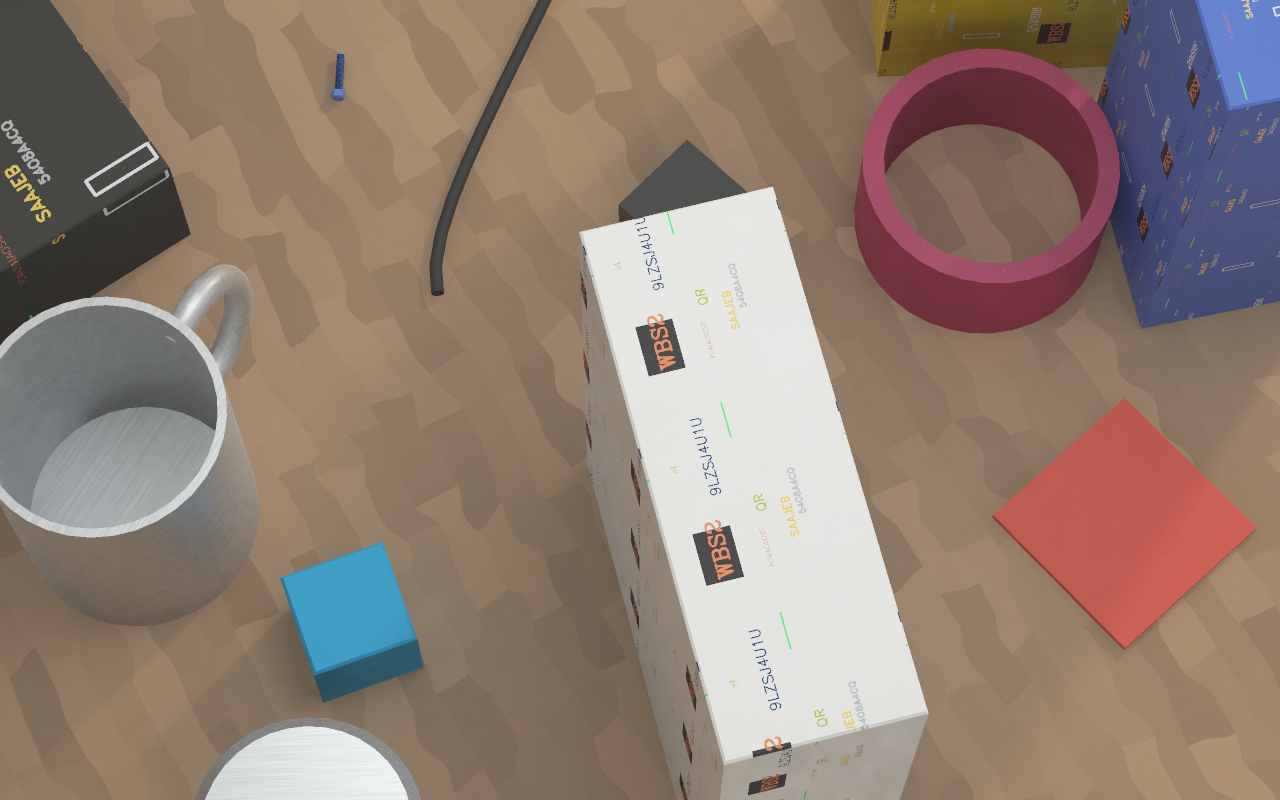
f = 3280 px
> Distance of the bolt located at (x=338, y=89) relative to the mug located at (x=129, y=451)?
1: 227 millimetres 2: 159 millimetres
2: 159 millimetres
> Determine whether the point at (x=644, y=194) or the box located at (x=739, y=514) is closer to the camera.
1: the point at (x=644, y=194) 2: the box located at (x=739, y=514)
2: the box located at (x=739, y=514)
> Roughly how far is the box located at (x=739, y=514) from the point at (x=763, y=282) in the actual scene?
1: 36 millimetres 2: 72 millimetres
2: 72 millimetres
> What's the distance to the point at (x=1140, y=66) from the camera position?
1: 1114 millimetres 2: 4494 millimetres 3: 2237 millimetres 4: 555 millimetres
1: 1114 millimetres
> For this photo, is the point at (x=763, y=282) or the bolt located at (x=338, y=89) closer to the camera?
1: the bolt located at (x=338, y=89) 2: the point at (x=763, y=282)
2: the point at (x=763, y=282)
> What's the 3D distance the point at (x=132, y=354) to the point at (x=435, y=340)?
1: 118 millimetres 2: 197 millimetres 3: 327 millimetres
1: 118 millimetres
